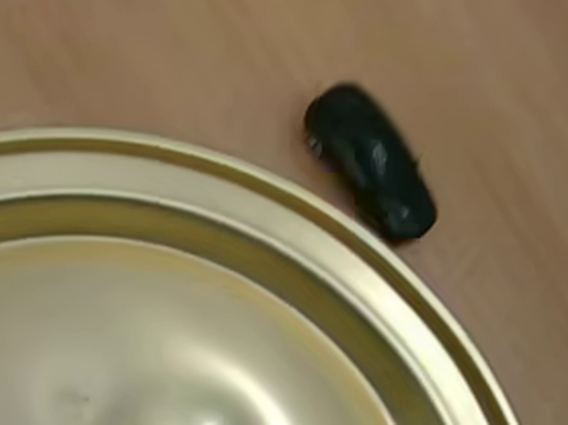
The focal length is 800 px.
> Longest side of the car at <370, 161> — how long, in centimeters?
6.7 centimeters.
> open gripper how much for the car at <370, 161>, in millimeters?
28 millimeters.
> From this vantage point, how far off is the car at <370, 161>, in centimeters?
30.5 centimeters.
